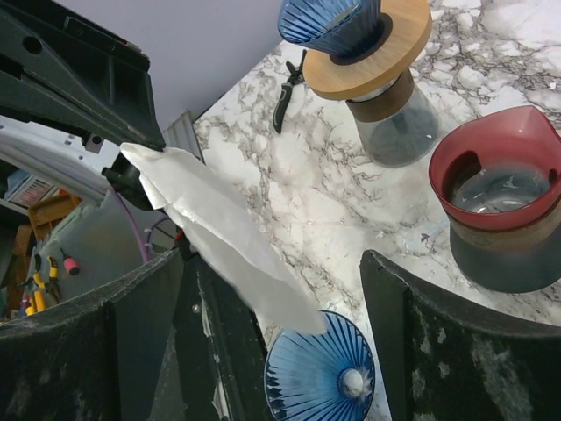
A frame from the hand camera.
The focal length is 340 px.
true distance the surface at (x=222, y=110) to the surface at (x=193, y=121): 4.8 inches.
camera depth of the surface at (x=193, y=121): 30.7 inches.
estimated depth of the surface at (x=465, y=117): 14.9 inches.
